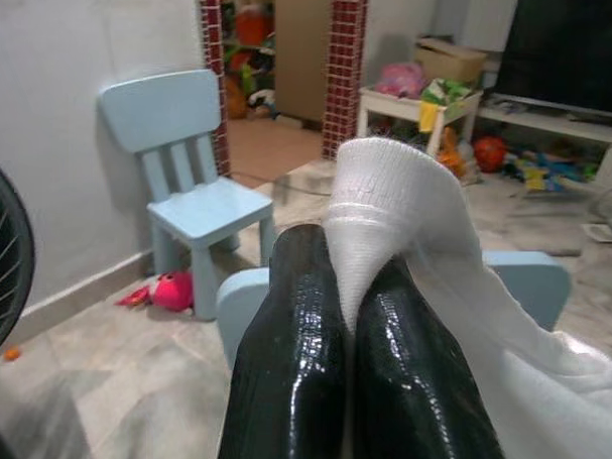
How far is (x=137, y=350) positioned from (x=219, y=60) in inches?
35.53

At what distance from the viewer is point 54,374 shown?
102.8 cm

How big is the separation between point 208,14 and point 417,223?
1341 mm

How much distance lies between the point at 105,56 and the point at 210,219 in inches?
19.45

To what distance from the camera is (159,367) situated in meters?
1.056

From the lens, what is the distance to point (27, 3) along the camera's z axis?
2.926ft

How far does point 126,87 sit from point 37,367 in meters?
0.758

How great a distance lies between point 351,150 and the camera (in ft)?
0.270

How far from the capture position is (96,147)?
3.595 ft

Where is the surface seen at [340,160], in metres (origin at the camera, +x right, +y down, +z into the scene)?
(0.007, -0.014, 0.085)

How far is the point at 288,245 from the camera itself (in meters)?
0.074

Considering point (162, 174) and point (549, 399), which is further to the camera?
point (162, 174)

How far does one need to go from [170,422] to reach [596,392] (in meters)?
1.001

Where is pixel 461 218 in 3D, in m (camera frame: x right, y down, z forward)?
(0.036, -0.003, 0.095)

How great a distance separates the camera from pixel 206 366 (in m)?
1.064

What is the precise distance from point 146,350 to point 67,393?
199 mm

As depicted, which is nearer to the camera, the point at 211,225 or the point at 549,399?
the point at 549,399

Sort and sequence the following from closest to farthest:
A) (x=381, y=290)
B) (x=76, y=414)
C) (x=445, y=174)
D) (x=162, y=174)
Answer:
(x=381, y=290) → (x=445, y=174) → (x=76, y=414) → (x=162, y=174)

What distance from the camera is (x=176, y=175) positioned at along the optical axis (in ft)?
4.111

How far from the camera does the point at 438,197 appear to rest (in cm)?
8.7

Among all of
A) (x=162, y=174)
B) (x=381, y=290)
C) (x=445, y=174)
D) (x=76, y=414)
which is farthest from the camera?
(x=162, y=174)

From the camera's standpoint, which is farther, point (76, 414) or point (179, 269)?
point (179, 269)

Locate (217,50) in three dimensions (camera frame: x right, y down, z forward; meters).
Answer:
(-0.281, -0.563, 1.282)
